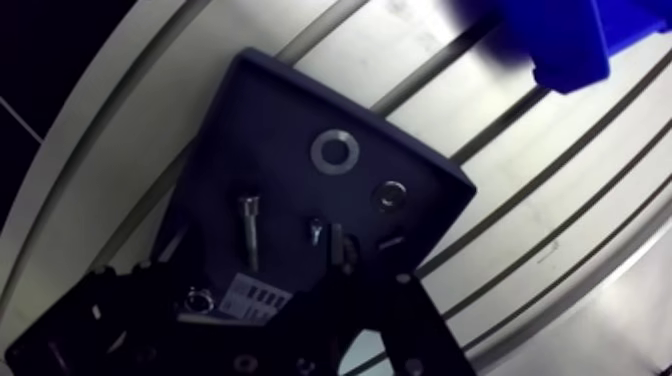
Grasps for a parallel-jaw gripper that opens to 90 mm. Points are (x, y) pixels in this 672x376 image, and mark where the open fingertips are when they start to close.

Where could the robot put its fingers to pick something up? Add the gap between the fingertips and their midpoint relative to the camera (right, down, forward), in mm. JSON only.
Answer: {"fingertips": [[224, 227], [279, 231]], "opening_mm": 30, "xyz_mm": [-42, 16, 199]}

